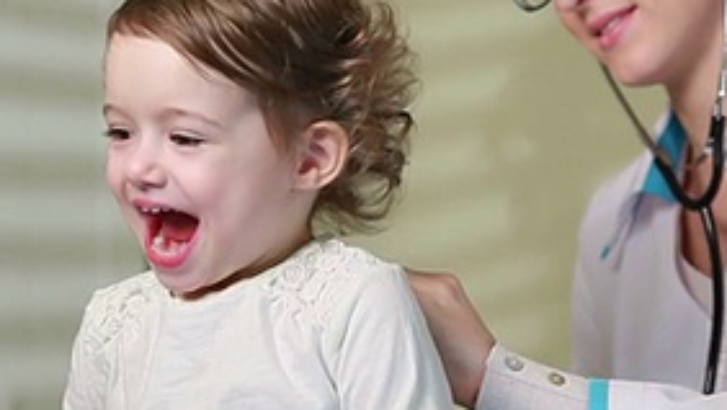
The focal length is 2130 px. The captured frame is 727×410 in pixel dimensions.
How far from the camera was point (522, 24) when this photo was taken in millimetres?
3421

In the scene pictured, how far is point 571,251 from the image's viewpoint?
3369 millimetres

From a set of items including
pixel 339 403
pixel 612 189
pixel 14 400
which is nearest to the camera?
pixel 339 403

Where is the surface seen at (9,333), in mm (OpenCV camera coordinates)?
(-524, 190, 3146)

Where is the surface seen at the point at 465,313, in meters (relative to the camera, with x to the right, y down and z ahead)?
(0.07, 0.07, 1.43)

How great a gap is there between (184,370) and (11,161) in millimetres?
1904

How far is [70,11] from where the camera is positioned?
10.8ft

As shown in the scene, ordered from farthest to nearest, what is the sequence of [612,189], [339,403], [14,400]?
[14,400] → [612,189] → [339,403]

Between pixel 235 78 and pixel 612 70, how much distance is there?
602mm

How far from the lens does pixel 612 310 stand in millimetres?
1963

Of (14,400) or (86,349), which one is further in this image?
(14,400)

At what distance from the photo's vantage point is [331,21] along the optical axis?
135cm

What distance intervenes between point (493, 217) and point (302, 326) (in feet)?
7.15

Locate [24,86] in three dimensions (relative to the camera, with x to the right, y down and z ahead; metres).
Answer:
(-0.51, -0.18, 3.19)

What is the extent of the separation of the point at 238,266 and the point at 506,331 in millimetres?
2112

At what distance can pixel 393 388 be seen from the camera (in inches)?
49.4

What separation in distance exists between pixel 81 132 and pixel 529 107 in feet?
2.34

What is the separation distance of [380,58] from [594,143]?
2013mm

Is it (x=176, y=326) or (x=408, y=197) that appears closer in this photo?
(x=176, y=326)

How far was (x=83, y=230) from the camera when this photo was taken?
10.8ft

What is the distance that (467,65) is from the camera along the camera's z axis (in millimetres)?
3476

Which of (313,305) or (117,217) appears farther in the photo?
(117,217)

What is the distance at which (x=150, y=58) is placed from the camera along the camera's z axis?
129 cm
